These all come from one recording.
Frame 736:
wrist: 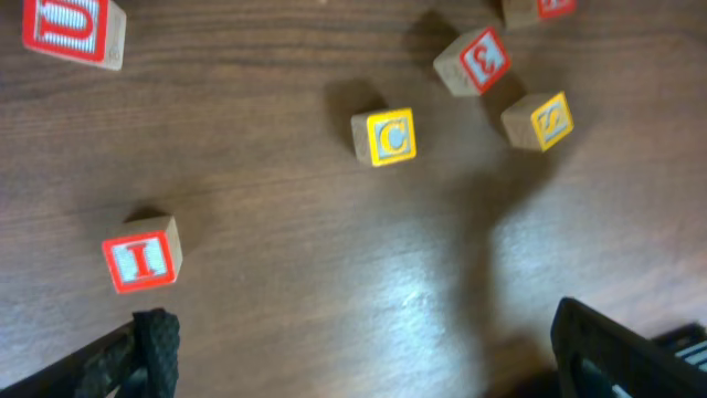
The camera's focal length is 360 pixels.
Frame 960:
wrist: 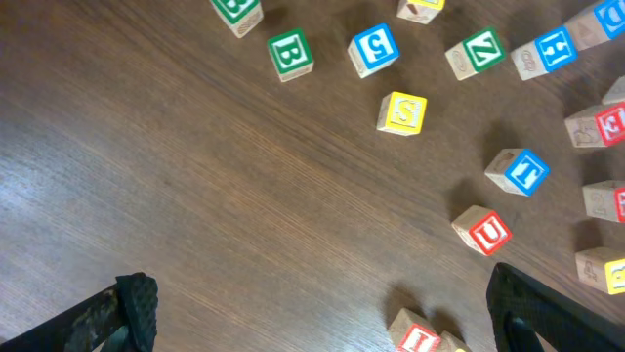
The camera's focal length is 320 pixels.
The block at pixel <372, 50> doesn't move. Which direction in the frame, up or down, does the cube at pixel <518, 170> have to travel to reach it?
up

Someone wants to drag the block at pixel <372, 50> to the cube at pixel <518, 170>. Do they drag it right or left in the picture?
right

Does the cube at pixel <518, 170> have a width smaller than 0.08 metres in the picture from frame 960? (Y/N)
Y

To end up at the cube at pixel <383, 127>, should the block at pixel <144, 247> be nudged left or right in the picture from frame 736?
right

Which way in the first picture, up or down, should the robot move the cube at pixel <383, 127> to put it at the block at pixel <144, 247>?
down

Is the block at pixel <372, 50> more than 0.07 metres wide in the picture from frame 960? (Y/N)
N

